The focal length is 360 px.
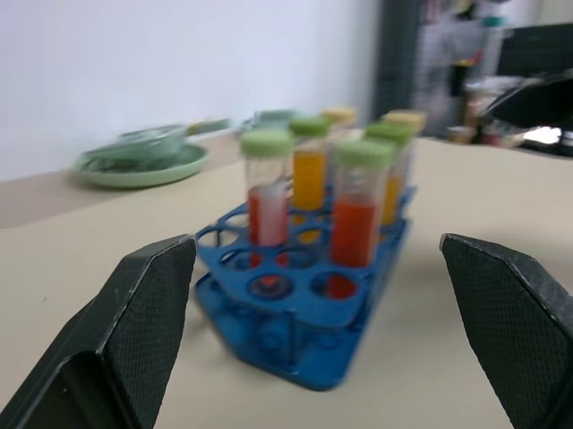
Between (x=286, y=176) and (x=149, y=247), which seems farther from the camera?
(x=286, y=176)

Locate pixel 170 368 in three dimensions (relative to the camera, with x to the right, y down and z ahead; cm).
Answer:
(-2.7, 3.4, 8.1)

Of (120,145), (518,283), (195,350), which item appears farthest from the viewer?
(120,145)

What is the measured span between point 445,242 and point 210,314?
7.15 inches

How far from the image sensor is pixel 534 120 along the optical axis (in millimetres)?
227

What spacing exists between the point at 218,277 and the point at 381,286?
133 millimetres

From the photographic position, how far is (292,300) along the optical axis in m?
0.193

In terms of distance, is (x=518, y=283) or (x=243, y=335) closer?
(x=518, y=283)

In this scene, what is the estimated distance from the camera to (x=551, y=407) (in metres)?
0.063

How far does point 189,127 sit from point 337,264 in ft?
1.347

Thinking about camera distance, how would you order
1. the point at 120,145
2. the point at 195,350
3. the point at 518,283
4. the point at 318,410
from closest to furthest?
1. the point at 518,283
2. the point at 318,410
3. the point at 195,350
4. the point at 120,145

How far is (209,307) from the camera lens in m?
0.247

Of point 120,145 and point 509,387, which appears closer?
point 509,387

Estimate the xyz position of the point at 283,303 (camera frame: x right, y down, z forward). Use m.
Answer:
(-0.003, 0.045, 0.191)

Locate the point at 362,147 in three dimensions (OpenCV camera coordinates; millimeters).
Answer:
(41, -41, 198)

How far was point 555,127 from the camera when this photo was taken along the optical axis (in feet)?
0.752

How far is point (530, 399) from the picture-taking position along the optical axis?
2.61 inches

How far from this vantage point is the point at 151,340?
2.78 inches

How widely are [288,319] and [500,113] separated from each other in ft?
0.618

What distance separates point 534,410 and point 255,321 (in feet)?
0.590

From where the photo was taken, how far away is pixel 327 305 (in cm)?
19.0

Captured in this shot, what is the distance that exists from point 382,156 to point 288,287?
0.305 feet

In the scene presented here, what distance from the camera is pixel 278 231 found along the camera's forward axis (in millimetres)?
245
